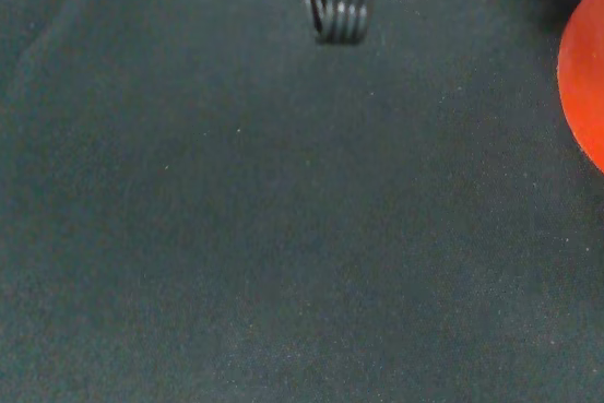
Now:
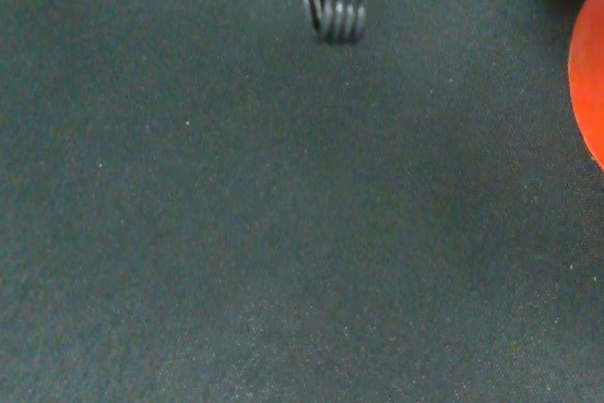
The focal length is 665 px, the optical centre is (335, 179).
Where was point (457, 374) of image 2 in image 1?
[474, 332]
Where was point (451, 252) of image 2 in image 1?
[466, 231]
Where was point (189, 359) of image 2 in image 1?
[248, 327]
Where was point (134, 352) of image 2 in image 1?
[202, 322]
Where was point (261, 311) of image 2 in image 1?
[307, 285]
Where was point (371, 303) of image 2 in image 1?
[400, 275]
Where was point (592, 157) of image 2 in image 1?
[581, 149]
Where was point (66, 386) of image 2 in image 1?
[144, 352]
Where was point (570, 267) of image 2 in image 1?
[566, 240]
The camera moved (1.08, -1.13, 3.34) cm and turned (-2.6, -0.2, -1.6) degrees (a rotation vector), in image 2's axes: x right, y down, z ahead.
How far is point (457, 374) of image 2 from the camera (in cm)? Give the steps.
Same point in image 1: (474, 332)
Lens distortion: small
Corrected for the turn = (474, 332) rotated by (2.6, 0.2, 1.6) degrees = (471, 304)
Disparity in y = 304 − 374 = -70 px
Pixels from centre = 304 − 179 = 125 px
Depth = (focal length × move down − pixels from centre × move ahead) / disparity = (665 × (-1.13) − 125 × 3.34) / (-70) = (-751.45 − 417.5) / (-70) = -1168.95 / (-70) = 16.7 cm
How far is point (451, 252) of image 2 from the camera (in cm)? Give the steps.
Same point in image 1: (466, 231)
Lens distortion: small
Corrected for the turn = (466, 231) rotated by (2.6, 0.2, 1.6) degrees = (467, 204)
Disparity in y = 204 − 252 = -48 px
Pixels from centre = 204 − 179 = 25 px
Depth = (focal length × move down − pixels from centre × move ahead) / disparity = (665 × (-1.13) − 25 × 3.34) / (-48) = (-751.45 − 83.5) / (-48) = -834.95 / (-48) = 17.4 cm
